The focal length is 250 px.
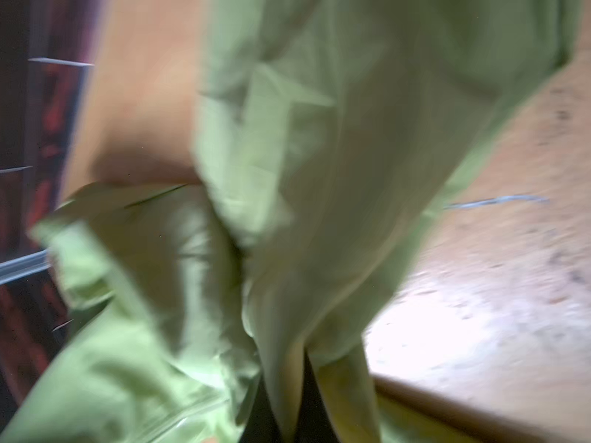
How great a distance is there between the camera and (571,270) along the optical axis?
0.13 m

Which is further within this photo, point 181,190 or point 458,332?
point 181,190

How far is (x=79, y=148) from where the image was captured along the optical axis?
388 mm

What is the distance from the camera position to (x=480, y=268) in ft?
0.50

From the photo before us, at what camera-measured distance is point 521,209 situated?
0.444 ft

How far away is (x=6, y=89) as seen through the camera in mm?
297

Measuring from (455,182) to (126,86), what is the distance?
0.34 meters

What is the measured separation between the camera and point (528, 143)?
0.13m

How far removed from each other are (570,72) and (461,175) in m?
0.06

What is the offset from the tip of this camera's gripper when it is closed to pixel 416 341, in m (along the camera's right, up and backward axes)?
(0.092, -0.031, -0.089)

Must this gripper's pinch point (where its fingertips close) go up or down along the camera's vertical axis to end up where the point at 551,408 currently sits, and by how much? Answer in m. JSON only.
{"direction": "down", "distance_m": 0.053}

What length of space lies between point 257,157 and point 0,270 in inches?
36.53

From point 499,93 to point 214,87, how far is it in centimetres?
18.3

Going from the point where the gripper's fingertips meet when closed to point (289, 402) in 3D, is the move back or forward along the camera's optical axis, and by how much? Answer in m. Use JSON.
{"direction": "back", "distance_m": 0.025}

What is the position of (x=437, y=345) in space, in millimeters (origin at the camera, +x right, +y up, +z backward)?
(98, -81, -177)

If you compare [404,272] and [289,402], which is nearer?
[289,402]

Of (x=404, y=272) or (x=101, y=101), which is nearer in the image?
(x=404, y=272)

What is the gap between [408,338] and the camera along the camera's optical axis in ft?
0.61

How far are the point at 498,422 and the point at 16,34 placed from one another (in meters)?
0.56

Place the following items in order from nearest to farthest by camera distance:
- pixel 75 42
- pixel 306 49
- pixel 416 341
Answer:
pixel 306 49
pixel 416 341
pixel 75 42

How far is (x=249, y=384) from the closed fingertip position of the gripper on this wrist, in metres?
0.10

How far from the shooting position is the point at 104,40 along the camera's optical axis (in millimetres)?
279

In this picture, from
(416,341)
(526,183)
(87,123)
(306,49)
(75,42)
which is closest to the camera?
(526,183)

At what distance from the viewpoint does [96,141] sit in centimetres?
35.2

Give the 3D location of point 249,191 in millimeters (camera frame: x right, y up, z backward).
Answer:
(-36, 22, -192)

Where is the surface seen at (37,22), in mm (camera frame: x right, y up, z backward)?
(-289, 209, -262)

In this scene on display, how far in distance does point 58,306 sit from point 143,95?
0.81 m
